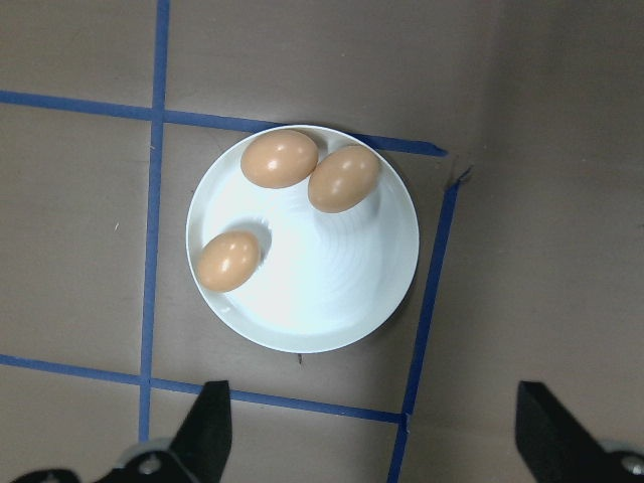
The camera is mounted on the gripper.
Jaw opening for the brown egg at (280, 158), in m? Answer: 0.054 m
